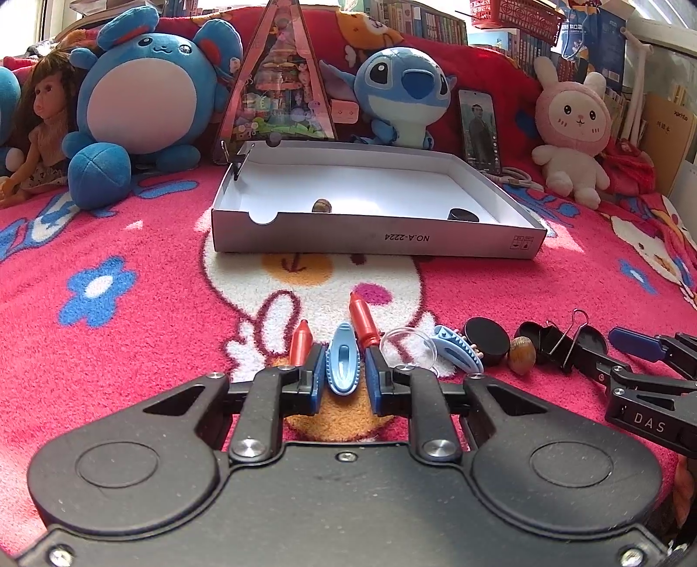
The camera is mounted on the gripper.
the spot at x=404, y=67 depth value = 14 inches
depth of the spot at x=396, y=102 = 16 inches
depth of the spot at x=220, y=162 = 16 inches
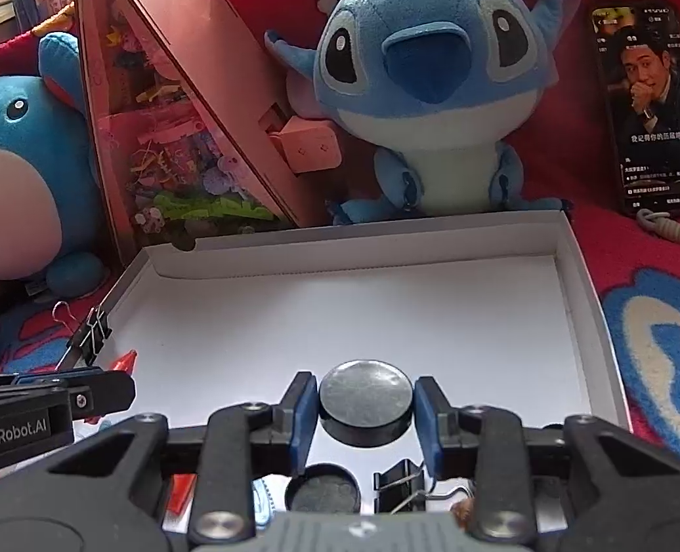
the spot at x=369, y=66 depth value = 10 inches
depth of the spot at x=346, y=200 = 13 inches
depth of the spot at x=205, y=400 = 10 inches
